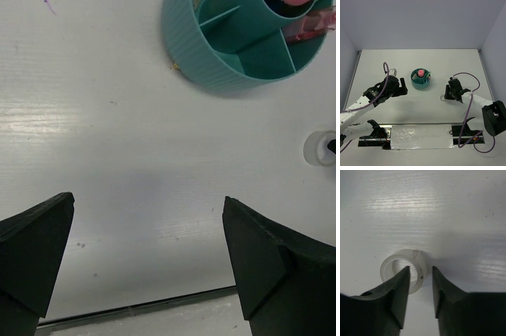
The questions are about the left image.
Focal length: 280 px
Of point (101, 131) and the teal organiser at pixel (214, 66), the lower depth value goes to the teal organiser at pixel (214, 66).
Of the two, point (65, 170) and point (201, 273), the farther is point (201, 273).
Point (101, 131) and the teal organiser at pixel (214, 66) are 13 centimeters apart.
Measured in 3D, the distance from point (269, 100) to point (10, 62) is 30 centimeters.
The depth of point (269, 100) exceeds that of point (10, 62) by 10 centimeters.
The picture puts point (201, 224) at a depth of 35 centimeters.
